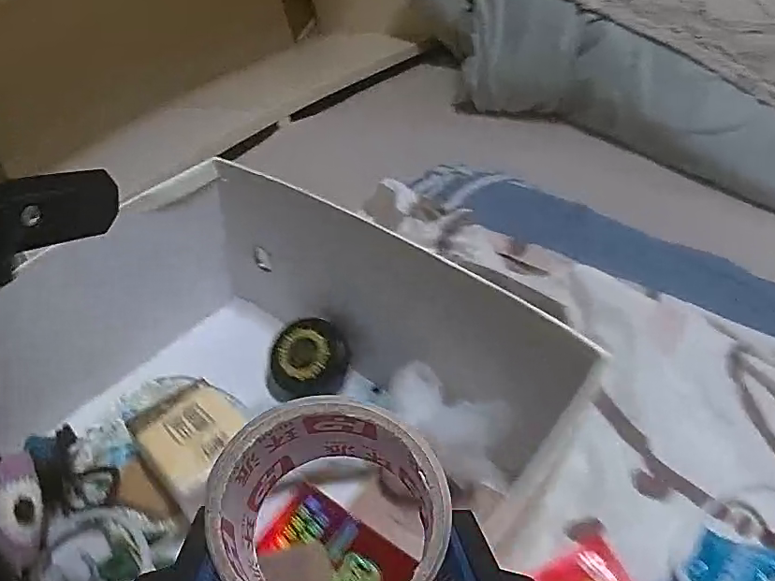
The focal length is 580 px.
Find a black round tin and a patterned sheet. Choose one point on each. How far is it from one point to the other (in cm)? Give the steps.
Black round tin: pixel (307, 352), depth ≈ 33.4 cm
Patterned sheet: pixel (754, 408), depth ≈ 29.3 cm
Difference across the image ≈ 27.8 cm
Depth difference = 33.4 − 29.3 = 4.1 cm
Distance = √(difference across the image² + depth difference²) = √(27.8² + 4.1²) = 28.1 cm
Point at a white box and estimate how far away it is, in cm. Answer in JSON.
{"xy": [408, 286], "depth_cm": 28.4}
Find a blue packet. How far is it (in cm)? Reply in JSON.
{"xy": [731, 567], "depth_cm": 21.8}
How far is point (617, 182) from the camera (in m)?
0.482
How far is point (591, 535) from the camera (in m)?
0.261
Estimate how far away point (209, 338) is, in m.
0.384
